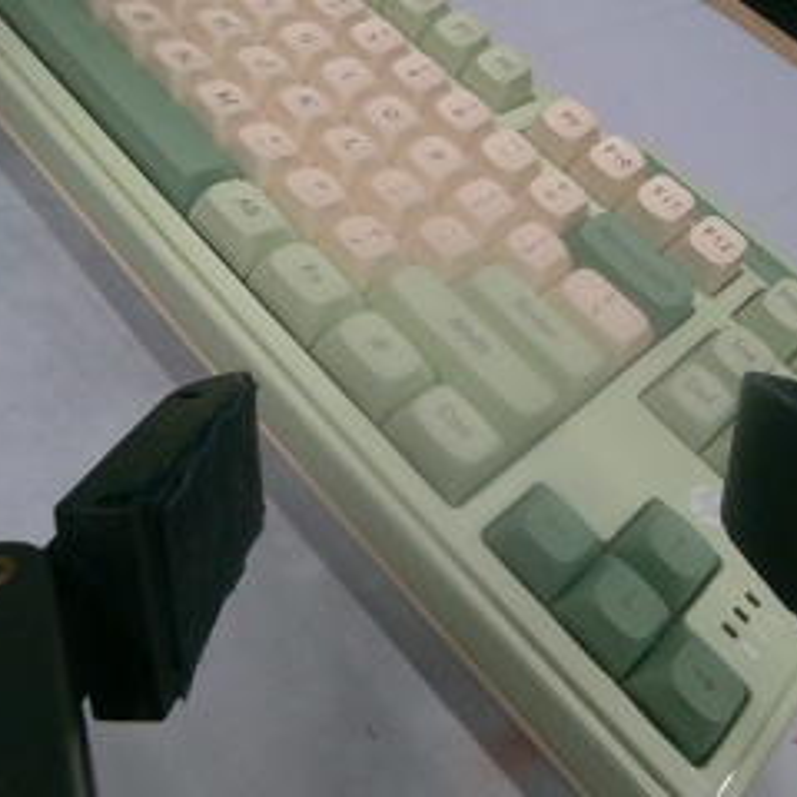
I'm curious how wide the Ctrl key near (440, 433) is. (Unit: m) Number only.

0.022

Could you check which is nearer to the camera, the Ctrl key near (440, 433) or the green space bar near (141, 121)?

Ctrl key

